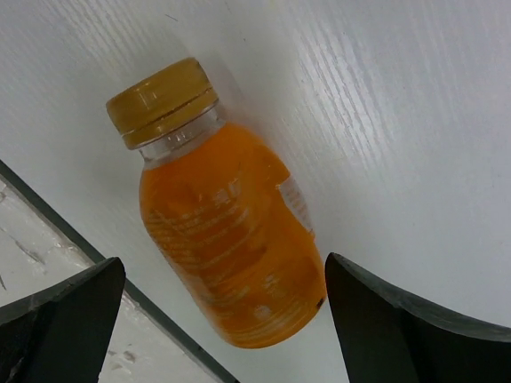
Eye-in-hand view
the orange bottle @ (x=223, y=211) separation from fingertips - 28 mm
